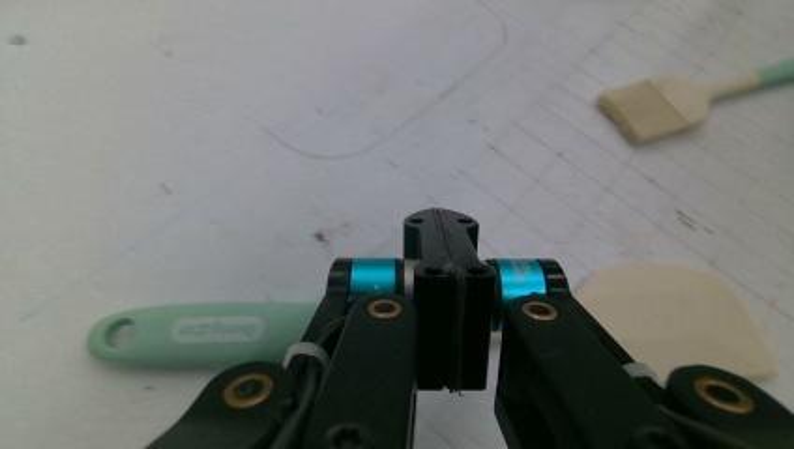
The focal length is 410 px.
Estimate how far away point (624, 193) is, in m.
0.167
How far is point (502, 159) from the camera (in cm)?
16.8
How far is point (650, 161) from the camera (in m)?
0.178
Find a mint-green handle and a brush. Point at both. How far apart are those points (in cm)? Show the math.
Mint-green handle: at (220, 333), depth ≈ 11.5 cm
Brush: at (658, 107), depth ≈ 18.6 cm
Gap across the image ≈ 19.1 cm
Depth gap = 18.6 - 11.5 = 7.1 cm
Straight-line distance = sqrt(gap across the image^2 + depth gap^2) = sqrt(19.1^2 + 7.1^2) = 20.4 cm
